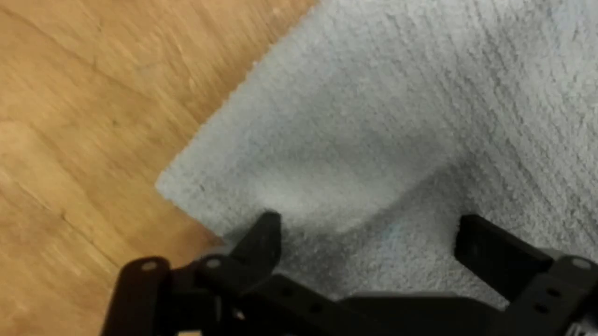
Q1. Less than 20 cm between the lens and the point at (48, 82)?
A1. yes

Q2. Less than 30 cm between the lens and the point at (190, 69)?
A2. yes

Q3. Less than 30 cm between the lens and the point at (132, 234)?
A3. yes

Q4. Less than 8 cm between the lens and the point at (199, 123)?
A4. no

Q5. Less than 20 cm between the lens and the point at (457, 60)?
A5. yes

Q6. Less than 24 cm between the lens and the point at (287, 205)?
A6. yes

